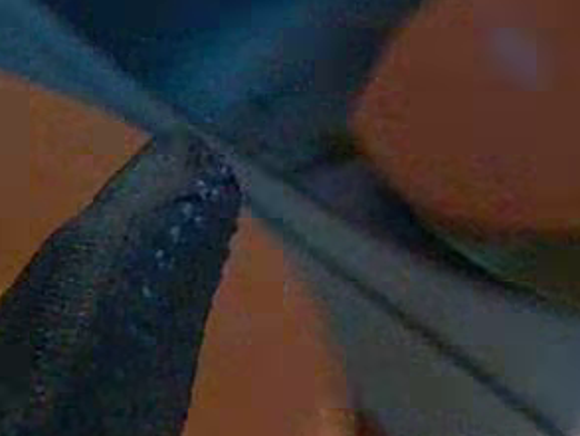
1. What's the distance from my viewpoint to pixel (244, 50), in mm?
428
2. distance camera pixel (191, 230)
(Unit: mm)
87
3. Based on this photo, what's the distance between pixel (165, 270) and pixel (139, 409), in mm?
13
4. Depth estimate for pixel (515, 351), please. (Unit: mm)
166
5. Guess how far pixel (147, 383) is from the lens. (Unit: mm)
79
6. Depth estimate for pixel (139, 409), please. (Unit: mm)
78
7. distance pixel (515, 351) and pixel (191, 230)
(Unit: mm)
101
